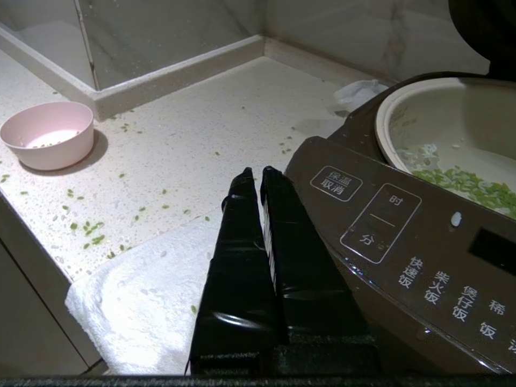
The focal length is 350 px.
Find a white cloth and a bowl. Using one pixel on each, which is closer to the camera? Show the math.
White cloth: at (130, 302), depth ≈ 29.8 cm
Bowl: at (47, 133), depth ≈ 48.9 cm
Comparison: 29.8 < 48.9
Closer to the camera: white cloth
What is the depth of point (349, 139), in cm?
23.2
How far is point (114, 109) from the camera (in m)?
0.524
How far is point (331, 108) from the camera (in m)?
0.518
